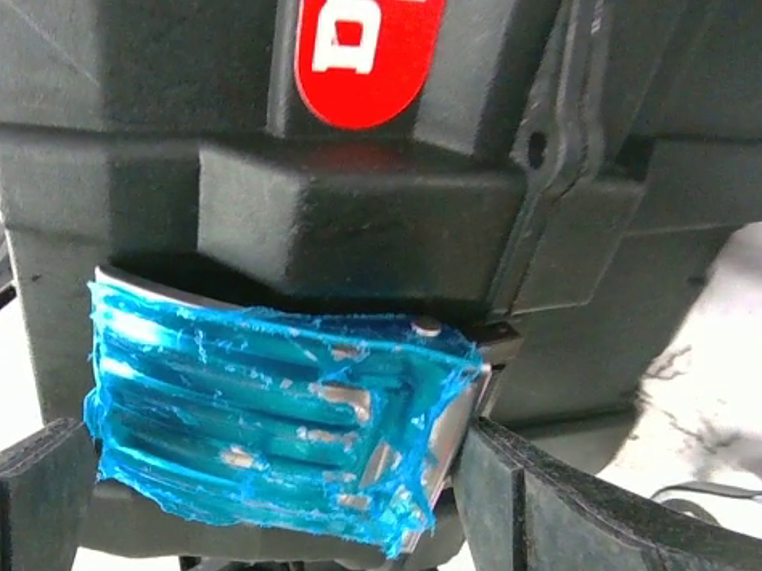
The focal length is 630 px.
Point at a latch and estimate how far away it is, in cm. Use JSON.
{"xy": [278, 425], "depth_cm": 13.1}
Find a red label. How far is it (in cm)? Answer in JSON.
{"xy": [381, 31], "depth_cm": 10.9}
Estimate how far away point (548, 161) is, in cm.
11.4
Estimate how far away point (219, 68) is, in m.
0.110
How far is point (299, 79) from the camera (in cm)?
11.2
